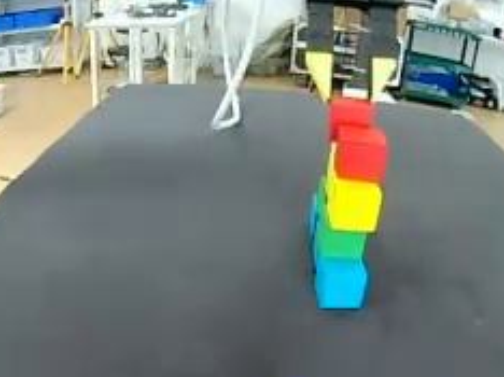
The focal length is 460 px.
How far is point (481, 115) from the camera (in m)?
3.931
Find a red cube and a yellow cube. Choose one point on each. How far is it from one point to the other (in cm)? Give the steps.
Red cube: at (362, 145), depth ≈ 28.8 cm
Yellow cube: at (352, 199), depth ≈ 29.9 cm
Offset in the image plane ≈ 3.5 cm
Depth offset = 29.9 - 28.8 = 1.1 cm
Total distance = √(offset in the image plane² + depth offset²) = √(3.5² + 1.1²) = 3.7 cm
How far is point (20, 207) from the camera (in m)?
0.402
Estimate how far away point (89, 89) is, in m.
3.523
